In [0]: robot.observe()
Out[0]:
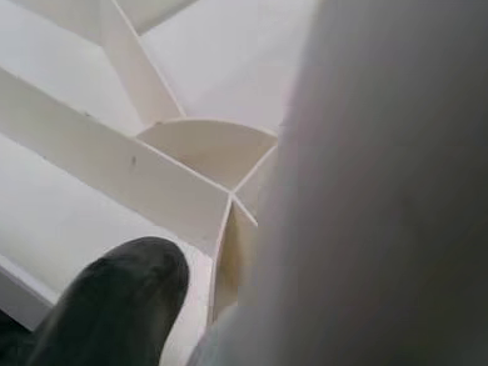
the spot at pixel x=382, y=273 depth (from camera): 0.069 m
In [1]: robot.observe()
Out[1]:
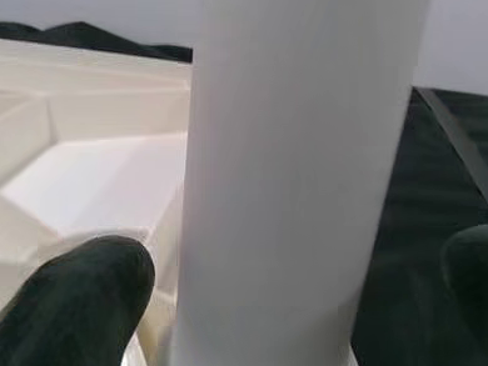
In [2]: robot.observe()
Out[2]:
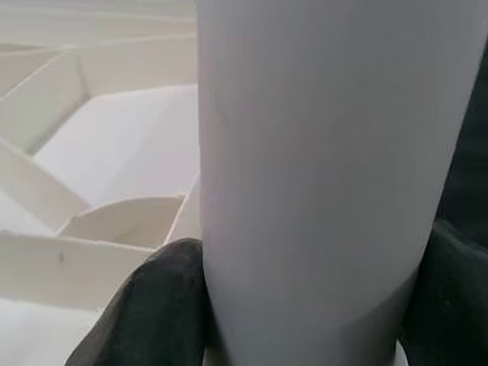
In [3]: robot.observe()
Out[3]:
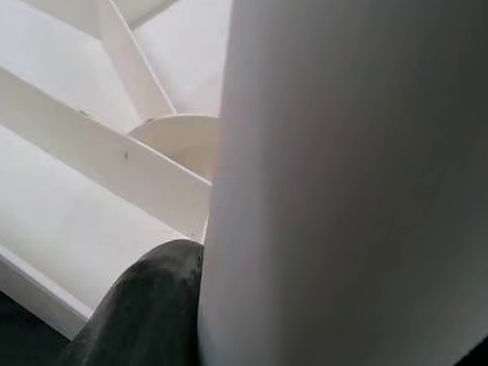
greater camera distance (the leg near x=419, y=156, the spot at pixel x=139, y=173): The spot at pixel x=139, y=173
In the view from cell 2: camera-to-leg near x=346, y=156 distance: 0.061 m
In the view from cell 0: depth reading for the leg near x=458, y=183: 0.063 m
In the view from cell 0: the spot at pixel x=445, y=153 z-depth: 0.065 m
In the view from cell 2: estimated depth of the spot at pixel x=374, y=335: 0.073 m
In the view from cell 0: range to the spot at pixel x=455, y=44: 0.045 m
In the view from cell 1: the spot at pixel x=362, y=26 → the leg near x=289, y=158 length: 0.021 m
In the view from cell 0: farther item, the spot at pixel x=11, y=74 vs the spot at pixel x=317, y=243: The spot at pixel x=11, y=74
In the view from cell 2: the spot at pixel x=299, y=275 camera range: 0.067 m
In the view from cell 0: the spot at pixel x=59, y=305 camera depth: 0.073 m
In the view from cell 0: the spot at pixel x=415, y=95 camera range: 0.057 m
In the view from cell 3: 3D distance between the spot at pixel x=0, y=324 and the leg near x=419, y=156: 0.142 m
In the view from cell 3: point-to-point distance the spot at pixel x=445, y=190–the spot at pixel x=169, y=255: 0.041 m
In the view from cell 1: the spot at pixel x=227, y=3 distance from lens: 0.072 m
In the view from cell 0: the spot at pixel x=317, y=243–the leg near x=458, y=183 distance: 0.023 m
